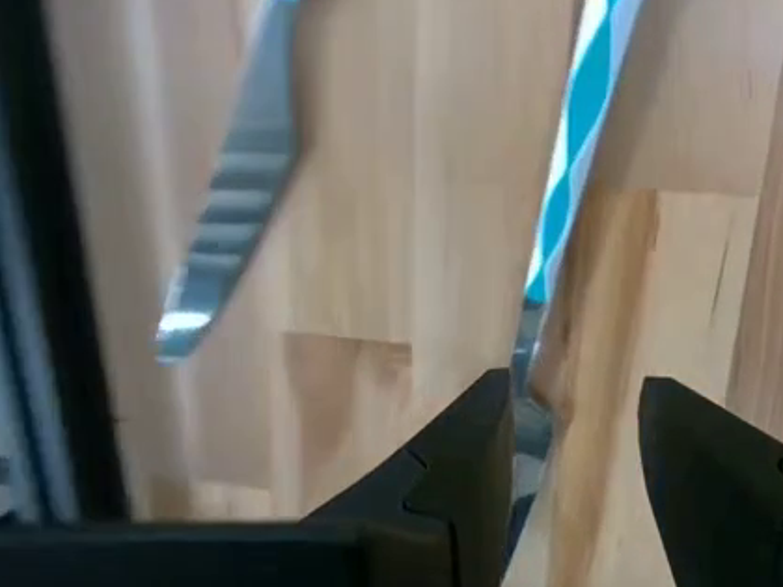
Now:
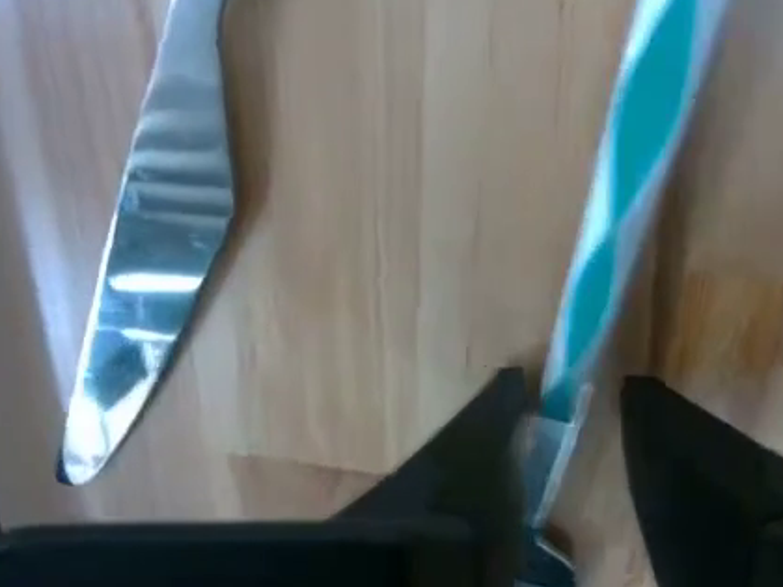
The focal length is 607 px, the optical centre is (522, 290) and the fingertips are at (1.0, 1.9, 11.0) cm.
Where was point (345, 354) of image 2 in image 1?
[365, 252]
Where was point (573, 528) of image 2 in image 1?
[550, 391]
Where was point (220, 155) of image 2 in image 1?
[285, 119]
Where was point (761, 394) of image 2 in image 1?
[642, 271]
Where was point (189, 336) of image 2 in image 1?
[257, 248]
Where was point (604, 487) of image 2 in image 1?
[573, 356]
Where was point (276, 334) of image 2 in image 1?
[319, 239]
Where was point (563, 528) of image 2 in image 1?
[542, 391]
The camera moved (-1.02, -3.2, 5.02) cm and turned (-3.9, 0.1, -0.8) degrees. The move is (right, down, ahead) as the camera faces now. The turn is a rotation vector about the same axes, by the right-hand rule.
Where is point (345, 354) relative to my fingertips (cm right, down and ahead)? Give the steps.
In image 1: (365, 252)
Lens distortion: small
Without the rotation = (365, 252) rotated by (3.9, -0.1, 0.8) degrees = (364, 208)
Disparity in y = 208 - 354 = -146 px
Pixels from centre = 208 - 290 = -82 px
Depth = (focal length * move down - pixels from centre * move ahead) / disparity = (607 * (-3.2) - (-82) * 5.02) / (-146) = (-1942.4 - (-411.64)) / (-146) = -1530.76 / (-146) = 10.5 cm
Right of the camera = (x - centre x) * depth / focal length = (345 - 522) * 10.5 / 607 = -3.1 cm
Down from the camera = (y - centre y) * depth / focal length = (354 - 290) * 10.5 / 607 = 1.1 cm
Offset = (right, down, depth) - fingertips = (-3.1, 1.1, 10.5) - (1.0, 1.9, 11.0) = (-4.1, -0.8, -0.5) cm
Between the fingers? maybe
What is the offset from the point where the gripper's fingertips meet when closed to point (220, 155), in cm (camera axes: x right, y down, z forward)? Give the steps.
In image 1: (285, 119)
Lens distortion: small
Without the rotation = (285, 119) rotated by (3.9, -0.1, 0.8) degrees = (281, 70)
Disparity in y = 70 - 155 = -85 px
Pixels from centre = 70 - 290 = -220 px
Depth = (focal length * move down - pixels from centre * move ahead) / disparity = (607 * (-3.2) - (-220) * 5.02) / (-85) = (-1942.4 - (-1104.4)) / (-85) = -838 / (-85) = 9.9 cm
Right of the camera = (x - centre x) * depth / focal length = (220 - 522) * 9.9 / 607 = -4.9 cm
Down from the camera = (y - centre y) * depth / focal length = (155 - 290) * 9.9 / 607 = -2.2 cm
Offset = (right, down, depth) - fingertips = (-4.9, -2.2, 9.9) - (1.0, 1.9, 11.0) = (-5.9, -4.1, -1.1) cm
Between the fingers? no
